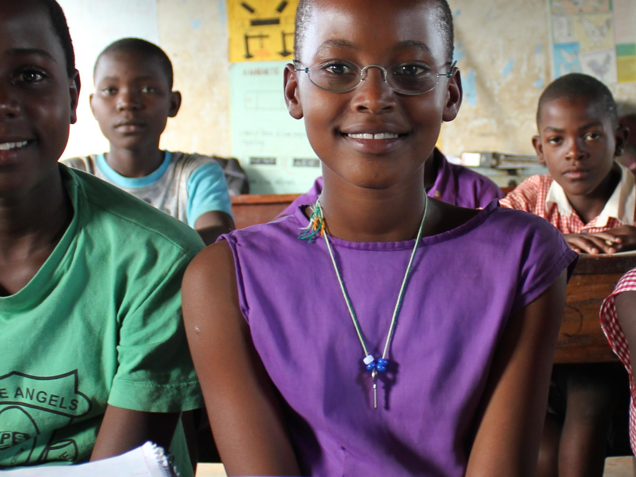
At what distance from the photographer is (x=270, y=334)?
3.51 feet

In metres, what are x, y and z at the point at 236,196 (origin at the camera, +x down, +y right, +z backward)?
(-0.21, -0.40, -4.53)

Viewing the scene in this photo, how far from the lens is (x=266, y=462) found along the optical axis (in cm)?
101

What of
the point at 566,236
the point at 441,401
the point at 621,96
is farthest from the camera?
the point at 621,96

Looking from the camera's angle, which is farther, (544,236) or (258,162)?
(258,162)

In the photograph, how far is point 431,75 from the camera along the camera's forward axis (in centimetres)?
111

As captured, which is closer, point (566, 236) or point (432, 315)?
point (432, 315)

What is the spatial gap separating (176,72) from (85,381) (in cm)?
374

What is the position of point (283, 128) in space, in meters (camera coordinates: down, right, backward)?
(-0.56, -0.17, -4.65)

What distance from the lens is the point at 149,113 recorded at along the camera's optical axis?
118 inches

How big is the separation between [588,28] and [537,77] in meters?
0.34

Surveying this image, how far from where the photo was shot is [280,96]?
4647 mm

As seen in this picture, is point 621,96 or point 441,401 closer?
point 441,401

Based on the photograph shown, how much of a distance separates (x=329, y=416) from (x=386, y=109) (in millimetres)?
370

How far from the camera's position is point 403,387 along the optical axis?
1.06 metres

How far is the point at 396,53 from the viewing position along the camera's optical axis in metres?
1.09

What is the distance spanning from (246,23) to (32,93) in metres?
3.57

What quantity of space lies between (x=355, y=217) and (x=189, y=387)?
1.00 feet

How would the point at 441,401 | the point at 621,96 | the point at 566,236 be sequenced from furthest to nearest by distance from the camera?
the point at 621,96
the point at 566,236
the point at 441,401

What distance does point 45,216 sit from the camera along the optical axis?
1251 millimetres

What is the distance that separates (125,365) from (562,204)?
1905 mm

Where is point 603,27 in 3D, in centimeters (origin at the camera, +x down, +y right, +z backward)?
(-105, 142, -436)

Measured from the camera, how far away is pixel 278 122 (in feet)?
15.3
